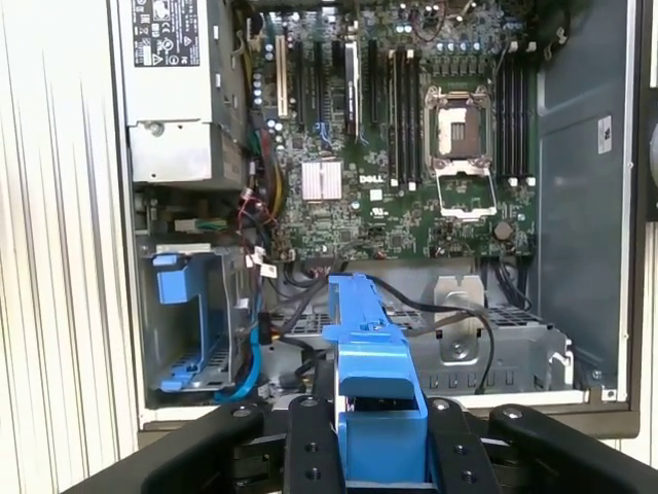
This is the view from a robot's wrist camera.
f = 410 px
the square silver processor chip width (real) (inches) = 1.8
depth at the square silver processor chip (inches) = 18.4
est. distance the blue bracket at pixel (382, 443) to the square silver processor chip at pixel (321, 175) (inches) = 15.4
